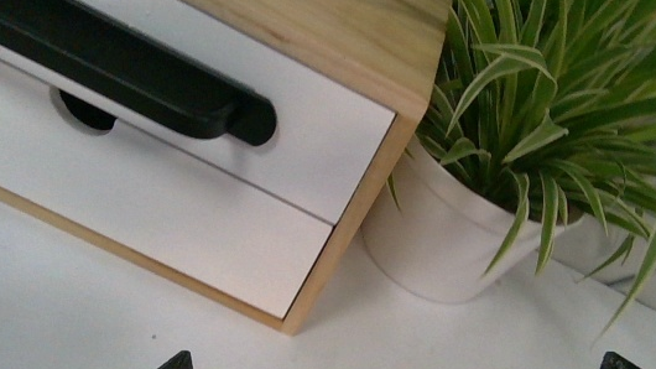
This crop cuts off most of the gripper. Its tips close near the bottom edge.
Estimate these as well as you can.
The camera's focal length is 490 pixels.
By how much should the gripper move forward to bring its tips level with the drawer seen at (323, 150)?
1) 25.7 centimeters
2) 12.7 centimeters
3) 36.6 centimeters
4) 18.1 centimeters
4
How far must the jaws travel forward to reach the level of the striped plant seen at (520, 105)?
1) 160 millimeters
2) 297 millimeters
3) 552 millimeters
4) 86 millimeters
2
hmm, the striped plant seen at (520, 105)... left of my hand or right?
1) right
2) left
1
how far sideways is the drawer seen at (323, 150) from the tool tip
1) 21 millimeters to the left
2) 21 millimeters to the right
1
